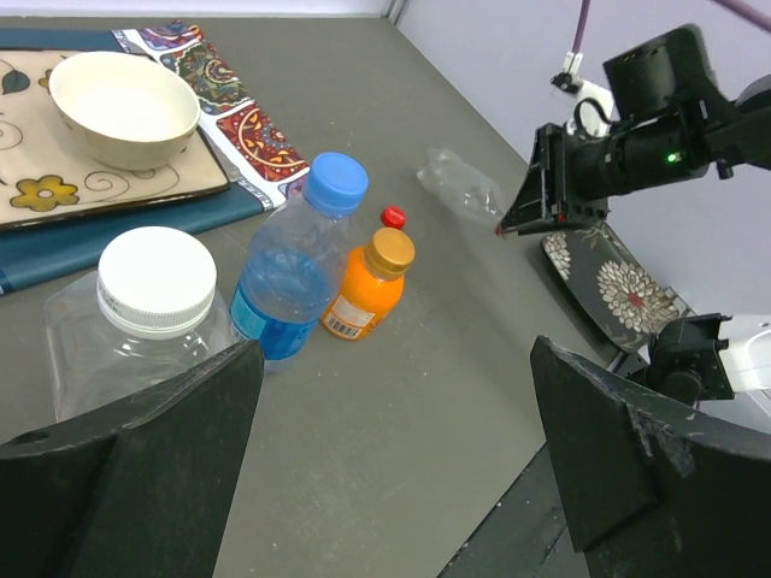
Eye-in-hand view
The blue cap at (339, 181) has a width of 30 millimeters.
The distance from the red cap at (392, 217) to the white cap at (157, 289) is 424 millimeters.
The blue cap at (339, 181) is at a depth of 248 millimeters.
